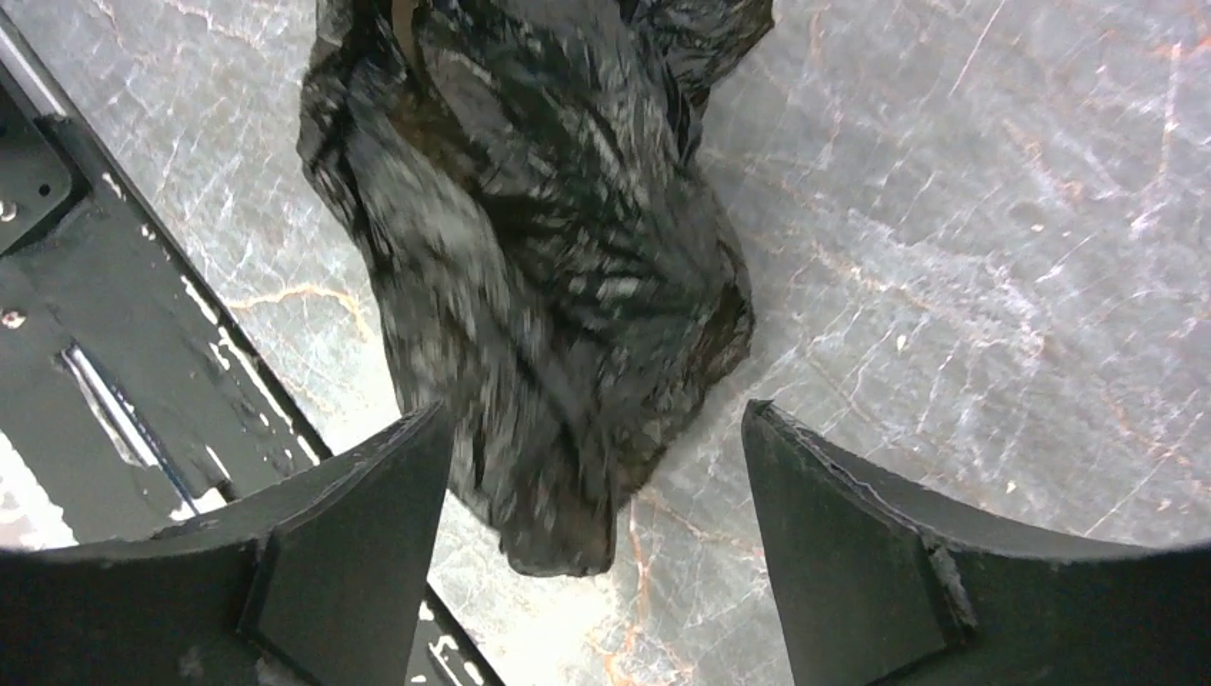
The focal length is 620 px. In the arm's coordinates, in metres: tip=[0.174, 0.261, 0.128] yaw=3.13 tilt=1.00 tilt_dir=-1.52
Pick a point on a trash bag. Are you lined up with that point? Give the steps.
Trash bag: at (561, 272)
Where the gripper would land if lowered vertically: (616, 414)
Error right in the picture ~ -0.013 m
Error up in the picture ~ 0.043 m
Picture right, in the arm's axes = (cos(yaw), sin(yaw)) = (cos(3.13), sin(3.13)) = (-1.000, 0.012)
Picture up, in the arm's axes = (-sin(yaw), cos(yaw)) = (-0.012, -1.000)
Move = error right * picture right + error up * picture up = -0.013 * (-1.000, 0.012) + 0.043 * (-0.012, -1.000) = (0.012, -0.043) m
Target = tip + move = (0.174, 0.261) + (0.012, -0.043) = (0.186, 0.218) m
Length of the move = sqrt(0.012**2 + (-0.043)**2) = 0.045 m
Lined up (within 0.02 m)? 0.045 >= 0.02, so no
